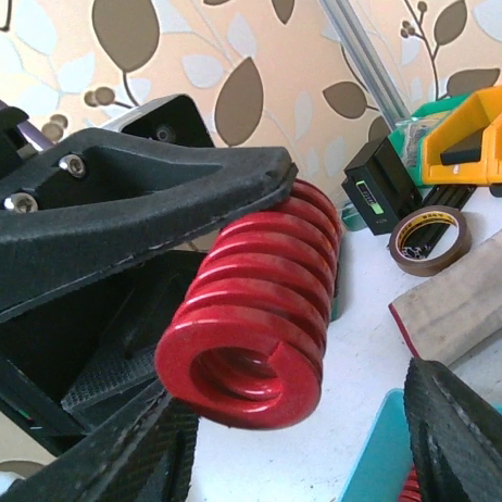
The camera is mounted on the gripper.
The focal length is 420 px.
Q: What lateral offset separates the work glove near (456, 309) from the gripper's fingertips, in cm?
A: 16.0 cm to the right
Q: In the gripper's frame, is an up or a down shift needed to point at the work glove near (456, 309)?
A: down
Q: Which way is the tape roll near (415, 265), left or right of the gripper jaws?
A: right
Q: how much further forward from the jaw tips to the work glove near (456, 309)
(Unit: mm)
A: about 275 mm
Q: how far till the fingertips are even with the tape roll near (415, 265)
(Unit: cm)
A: about 37.3 cm
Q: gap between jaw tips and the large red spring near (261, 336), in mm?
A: about 33 mm
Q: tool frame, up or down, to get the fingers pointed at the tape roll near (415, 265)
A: down
